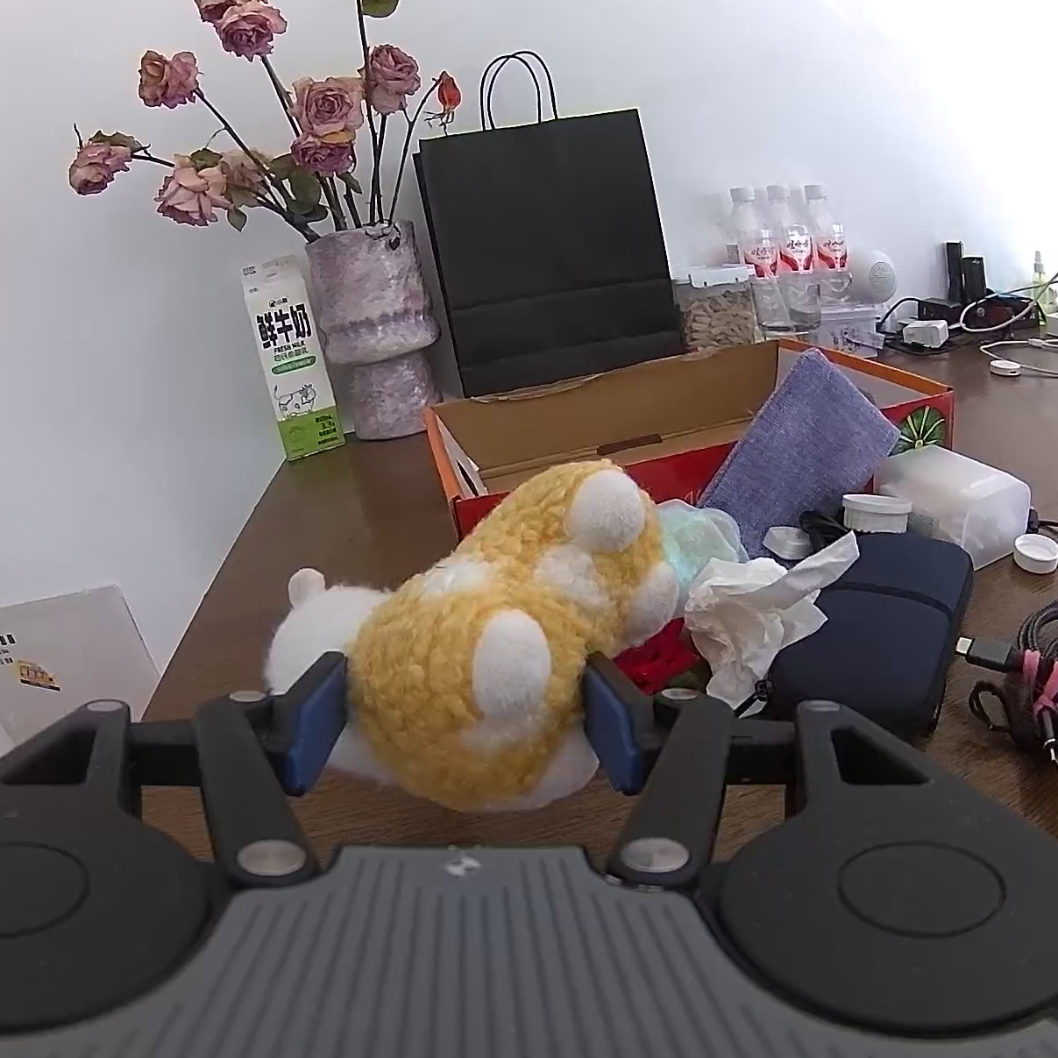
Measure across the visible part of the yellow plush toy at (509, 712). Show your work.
Real span ≈ 6.2 cm
Edge pixels: (446, 557), (546, 802)
Span in the image = √((546 − 446)² + (802 − 557)²) = 265 px
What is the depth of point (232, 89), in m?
0.675
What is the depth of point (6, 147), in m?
0.662
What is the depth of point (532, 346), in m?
0.709
